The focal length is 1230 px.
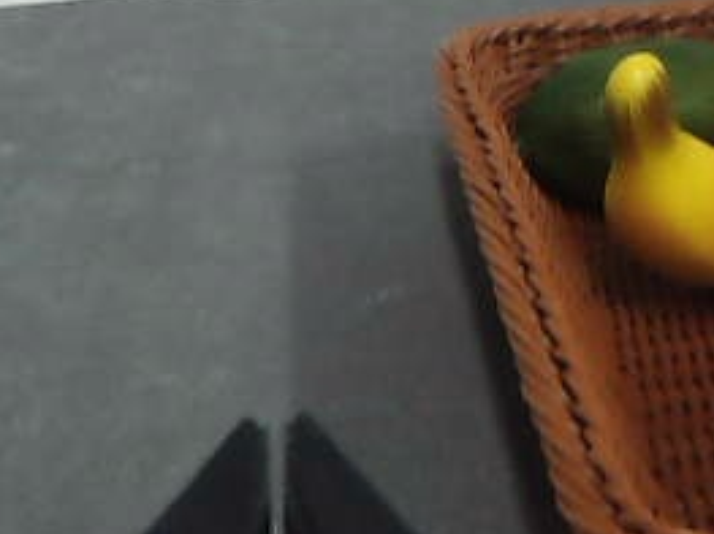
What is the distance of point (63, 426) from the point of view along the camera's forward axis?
37.0cm

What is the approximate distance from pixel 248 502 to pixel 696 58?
13.59 inches

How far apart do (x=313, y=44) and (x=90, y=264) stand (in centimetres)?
23.2

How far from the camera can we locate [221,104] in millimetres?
578

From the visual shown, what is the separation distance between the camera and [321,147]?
1.723 ft

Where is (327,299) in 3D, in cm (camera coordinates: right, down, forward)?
(-1.0, 1.1, 42.1)

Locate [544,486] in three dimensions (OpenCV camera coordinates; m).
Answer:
(0.049, 0.057, 0.335)

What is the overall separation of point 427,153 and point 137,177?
0.402ft

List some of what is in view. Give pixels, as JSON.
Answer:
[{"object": "basket", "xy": [666, 521]}]

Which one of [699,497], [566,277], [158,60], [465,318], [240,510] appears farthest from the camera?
[158,60]

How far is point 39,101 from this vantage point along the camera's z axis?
60.2cm

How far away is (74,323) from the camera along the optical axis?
1.373ft

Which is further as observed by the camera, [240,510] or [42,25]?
[42,25]

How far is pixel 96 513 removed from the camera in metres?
0.337

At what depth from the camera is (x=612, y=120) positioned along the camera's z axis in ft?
1.066

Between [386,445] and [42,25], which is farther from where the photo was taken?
[42,25]

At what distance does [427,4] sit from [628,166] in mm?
367

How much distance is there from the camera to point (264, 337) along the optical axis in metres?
0.404
